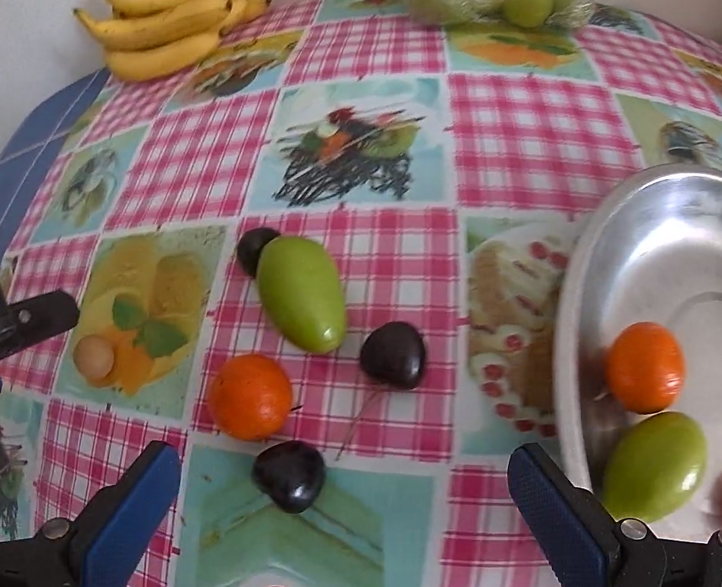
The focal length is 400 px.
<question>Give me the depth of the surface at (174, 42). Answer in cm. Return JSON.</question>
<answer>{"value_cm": 31.8}</answer>
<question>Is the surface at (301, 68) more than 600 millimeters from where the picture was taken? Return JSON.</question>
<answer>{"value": false}</answer>
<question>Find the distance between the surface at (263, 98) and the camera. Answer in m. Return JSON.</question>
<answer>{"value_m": 0.273}</answer>
